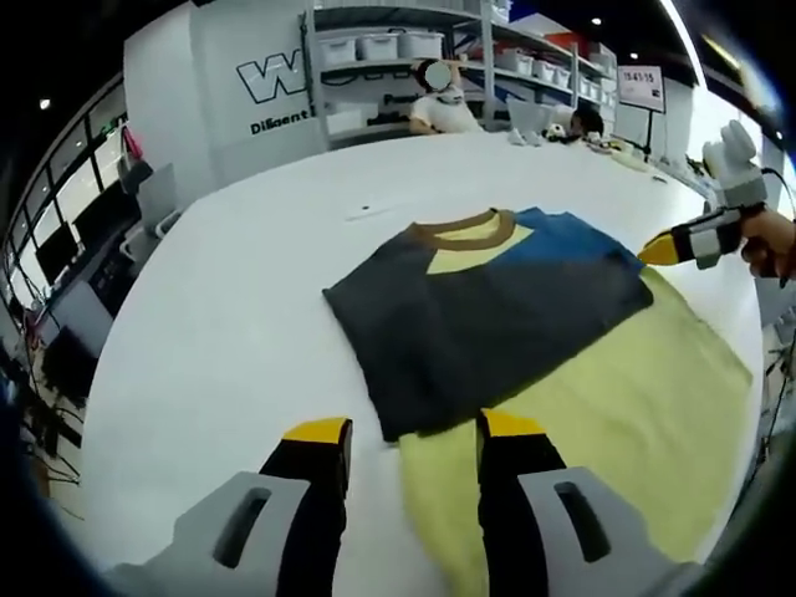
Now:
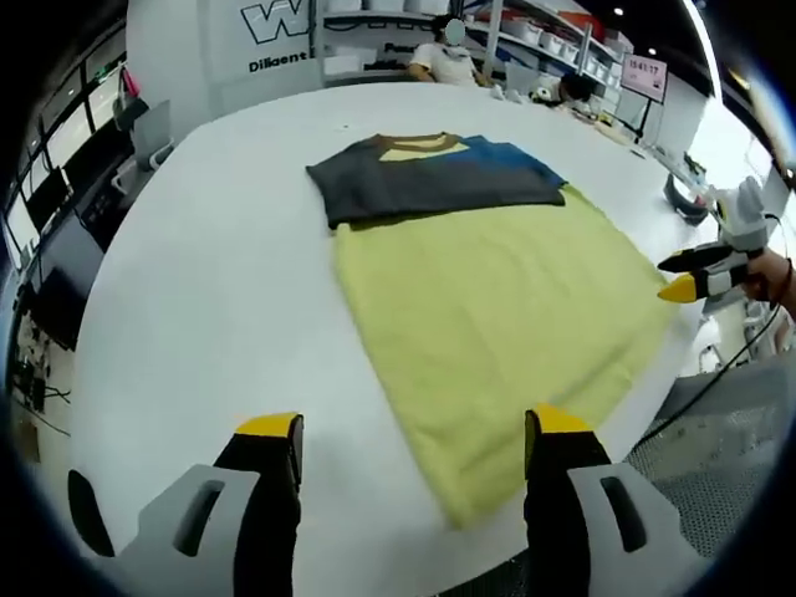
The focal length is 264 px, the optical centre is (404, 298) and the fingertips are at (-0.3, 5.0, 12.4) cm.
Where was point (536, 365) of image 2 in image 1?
out of view
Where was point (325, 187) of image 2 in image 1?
[355, 333]
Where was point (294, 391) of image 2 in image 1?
out of view
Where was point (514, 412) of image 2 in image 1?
out of view
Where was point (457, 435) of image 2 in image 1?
out of view
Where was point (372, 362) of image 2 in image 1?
out of view
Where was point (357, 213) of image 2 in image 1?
[427, 411]
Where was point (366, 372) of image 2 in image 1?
out of view
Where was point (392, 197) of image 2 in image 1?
[472, 363]
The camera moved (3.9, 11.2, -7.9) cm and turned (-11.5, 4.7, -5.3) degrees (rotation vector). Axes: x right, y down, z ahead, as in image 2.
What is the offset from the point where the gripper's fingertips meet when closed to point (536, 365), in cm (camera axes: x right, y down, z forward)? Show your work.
Match in image 1: out of view, so can't triangulate
Estimated depth ≈ 16.1 cm
Right of the camera ≈ 9.1 cm
Down from the camera ≈ 4.6 cm
Offset = (right, down, depth) - fingertips = (9.1, 4.6, 16.1) - (-0.3, 5.0, 12.4) = (9.4, -0.4, 3.7) cm
Would the fingertips close on that exact spot? no
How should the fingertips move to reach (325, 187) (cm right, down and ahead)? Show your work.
Match in image 1: (355, 333)
Lens distortion: too large to triangulate
Estimated depth ≈ 26.1 cm
Right of the camera ≈ -8.6 cm
Down from the camera ≈ -12.1 cm
Offset = (right, down, depth) - fingertips = (-8.6, -12.1, 26.1) - (-0.3, 5.0, 12.4) = (-8.3, -17.1, 13.7) cm
Would the fingertips close on that exact spot? no
